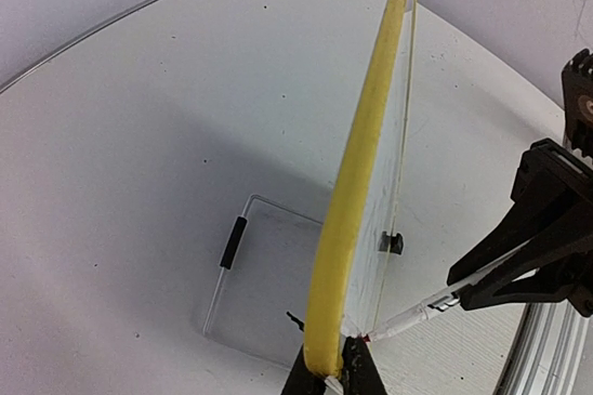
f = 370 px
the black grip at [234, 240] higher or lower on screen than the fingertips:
higher
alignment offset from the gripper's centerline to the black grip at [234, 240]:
left 103 millimetres, then down 133 millimetres
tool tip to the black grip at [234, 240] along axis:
221 millimetres
